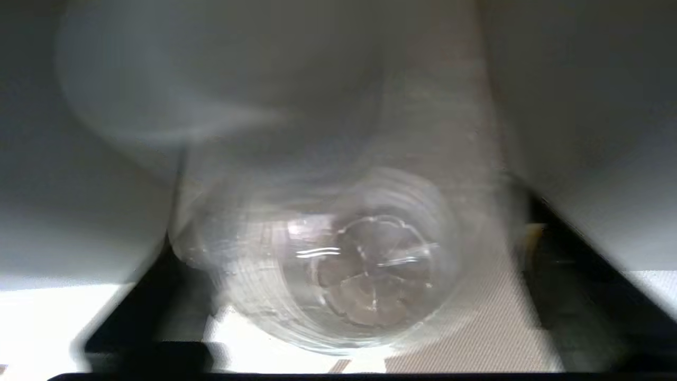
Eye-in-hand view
Compute the depth of the surface at column 55, row 317 in camera coordinates.

Its depth is about 21.3 centimetres.

Please report the distance between the lens and the surface at column 53, row 315.

The camera is 21.4 centimetres from the surface at column 53, row 315.

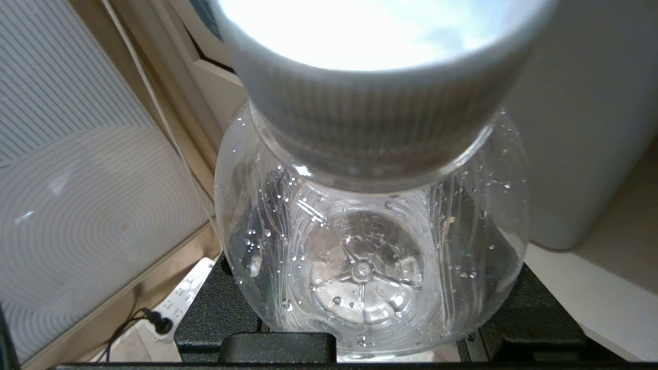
Compute the depth of the surface at column 64, row 45 in camera coordinates.

Its depth is about 55.8 centimetres.

Please report the distance between the lens and the surface at column 55, row 195.

The camera is 64.3 centimetres from the surface at column 55, row 195.

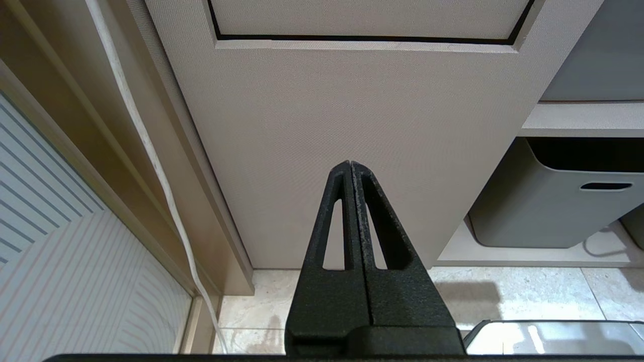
Compute the depth of the surface at column 518, row 270 in camera coordinates.

Its depth is about 74.2 centimetres.

Please report the distance between the lens and the surface at column 446, row 133.

The camera is 39.2 centimetres from the surface at column 446, row 133.

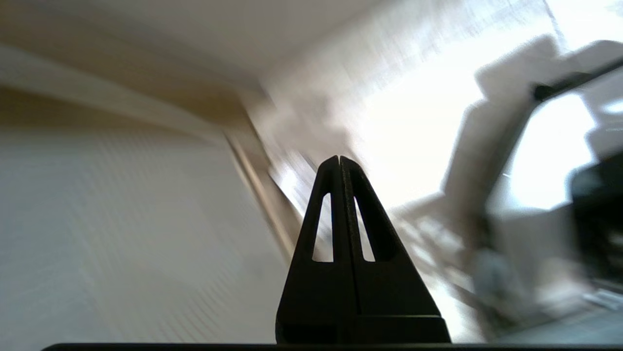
Compute the depth of the surface at column 480, row 91 in camera coordinates.

Its depth is about 61.4 centimetres.

Please report the distance between the lens and the surface at column 155, row 324.

The camera is 31.2 centimetres from the surface at column 155, row 324.

